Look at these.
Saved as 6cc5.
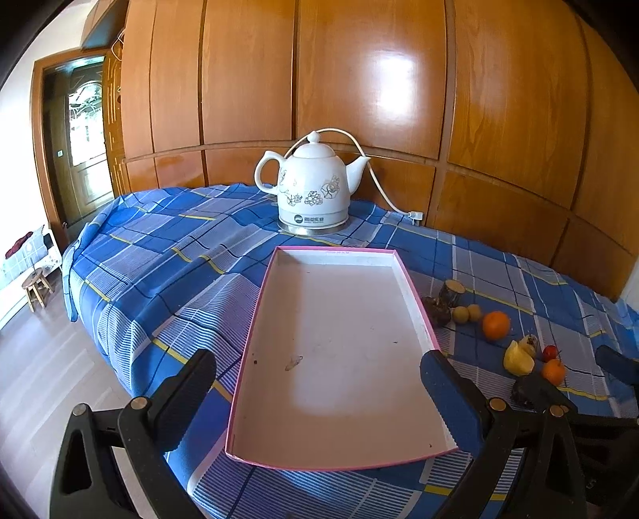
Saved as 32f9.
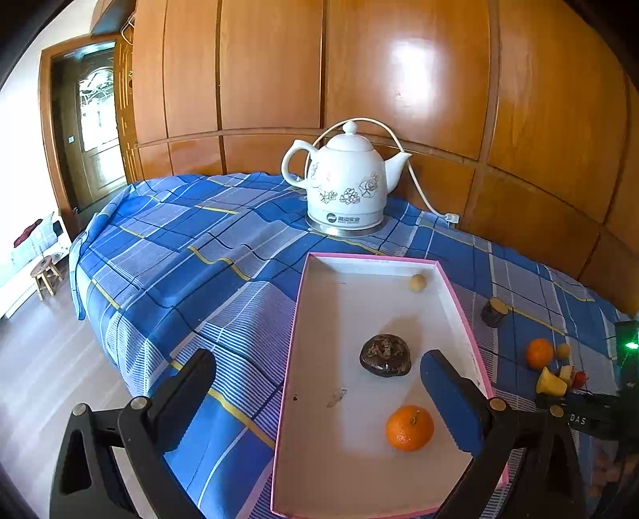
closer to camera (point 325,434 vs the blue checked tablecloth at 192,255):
Point 325,434
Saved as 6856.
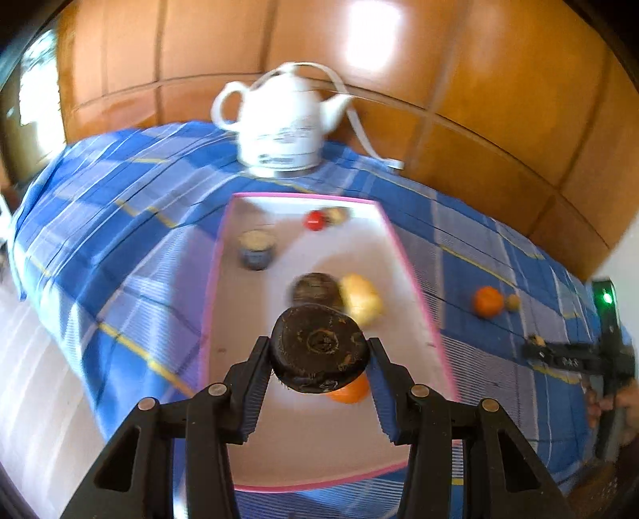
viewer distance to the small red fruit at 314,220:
0.28 meters
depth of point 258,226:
0.28 meters
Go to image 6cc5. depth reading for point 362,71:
0.41 meters
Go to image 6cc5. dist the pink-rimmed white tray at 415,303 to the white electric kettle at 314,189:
0.27 meters
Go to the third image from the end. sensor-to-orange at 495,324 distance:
0.25 meters
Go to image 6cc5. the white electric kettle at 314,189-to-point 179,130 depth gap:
0.28 meters
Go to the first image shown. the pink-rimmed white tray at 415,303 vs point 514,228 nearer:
The pink-rimmed white tray at 415,303
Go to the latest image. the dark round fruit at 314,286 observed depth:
0.21 meters
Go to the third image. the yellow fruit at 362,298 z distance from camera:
0.20 meters
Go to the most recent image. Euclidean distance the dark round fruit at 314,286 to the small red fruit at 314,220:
0.10 meters
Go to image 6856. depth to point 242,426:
0.06 meters
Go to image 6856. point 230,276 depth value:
0.23 meters
